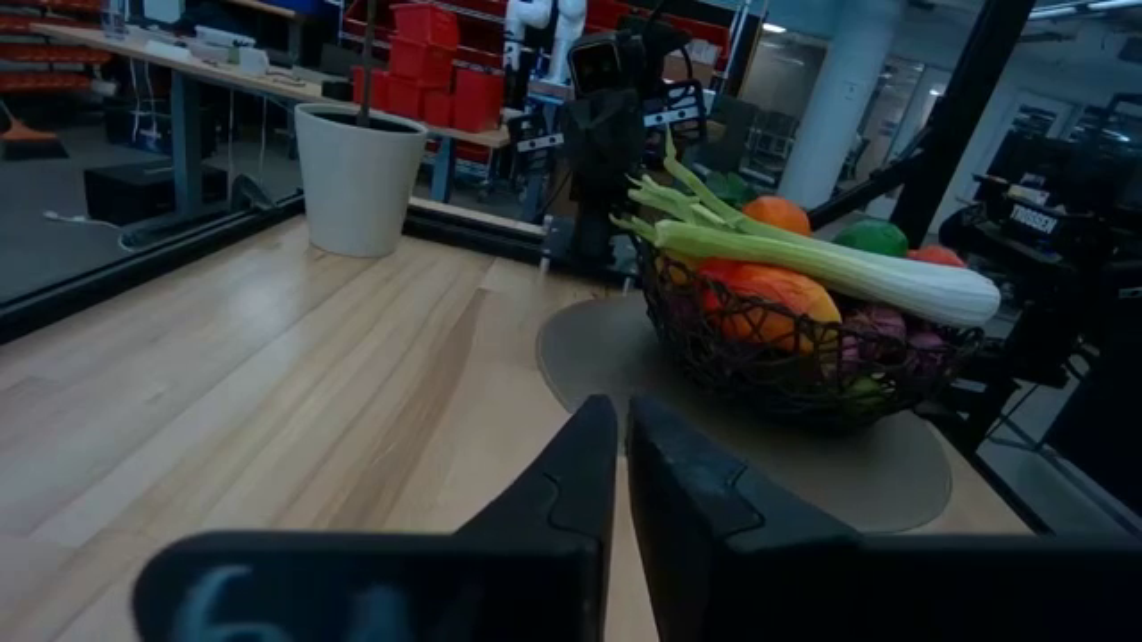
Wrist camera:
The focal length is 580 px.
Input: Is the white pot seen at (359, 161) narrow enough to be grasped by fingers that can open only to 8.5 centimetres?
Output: No
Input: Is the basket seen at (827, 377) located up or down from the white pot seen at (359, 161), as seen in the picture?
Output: down
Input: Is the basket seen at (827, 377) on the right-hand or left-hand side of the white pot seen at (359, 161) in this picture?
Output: right
